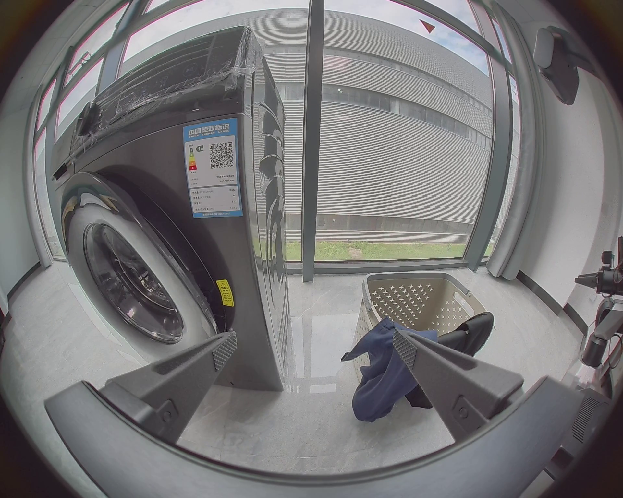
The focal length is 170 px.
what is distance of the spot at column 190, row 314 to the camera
About 8.0 inches.
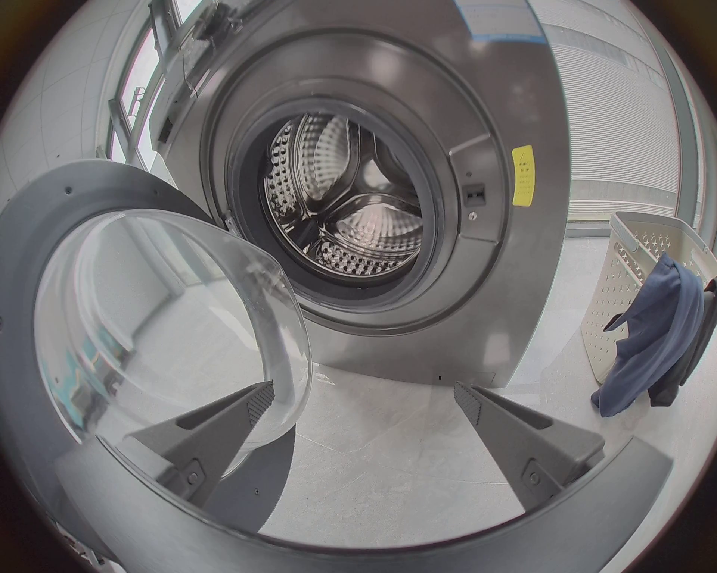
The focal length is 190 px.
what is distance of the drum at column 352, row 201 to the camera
About 19.8 inches.
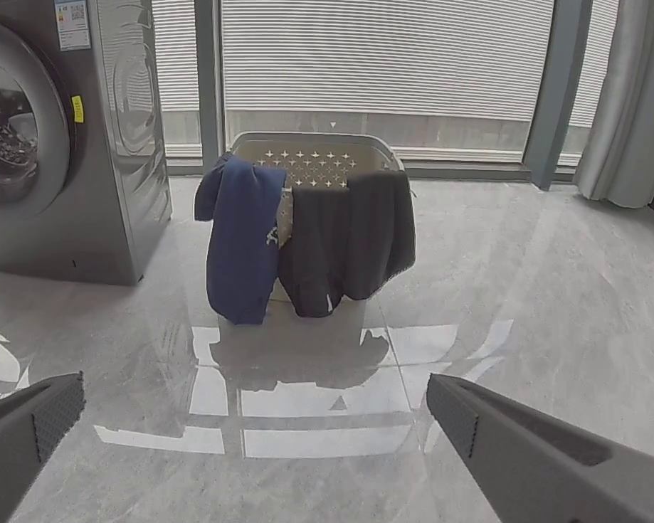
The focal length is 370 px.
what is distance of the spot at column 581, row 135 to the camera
About 64.6 inches.
